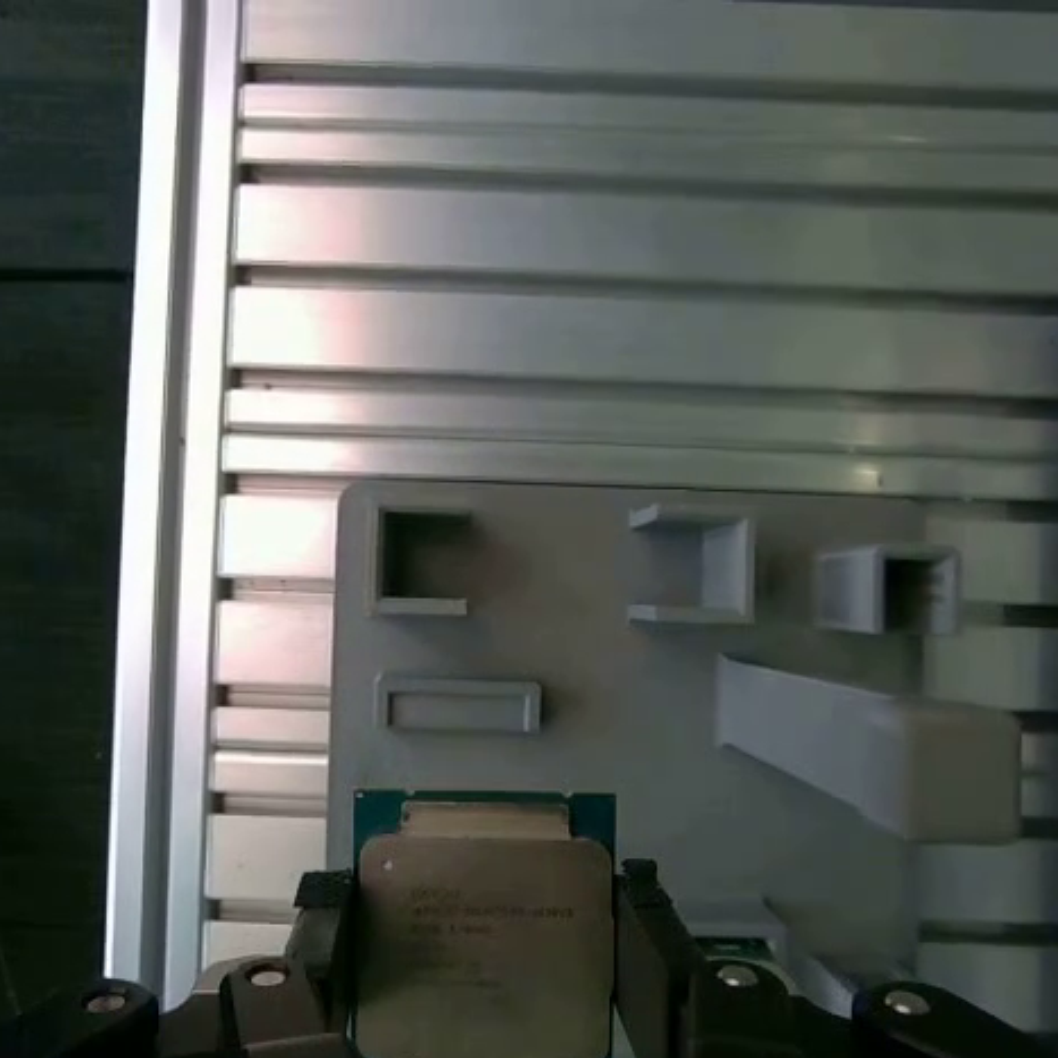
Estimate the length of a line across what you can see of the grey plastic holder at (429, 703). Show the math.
Physical size ≈ 5.9 cm
Edges: (373, 700), (541, 710)
Apparent size = sqrt((541 - 373)^2 + (710 - 700)^2) = 168 px
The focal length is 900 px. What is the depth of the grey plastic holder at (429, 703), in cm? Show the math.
Distance = focal length * physical size / apparent size = 900 * 5.9 / 168 = 31.6 cm
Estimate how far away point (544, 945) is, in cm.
15.0
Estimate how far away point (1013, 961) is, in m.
0.33
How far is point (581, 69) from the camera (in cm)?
34.6
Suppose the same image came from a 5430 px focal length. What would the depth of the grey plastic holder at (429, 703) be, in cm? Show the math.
Distance = focal length * physical size / apparent size = 5430 * 5.9 / 168 = 190.7 cm
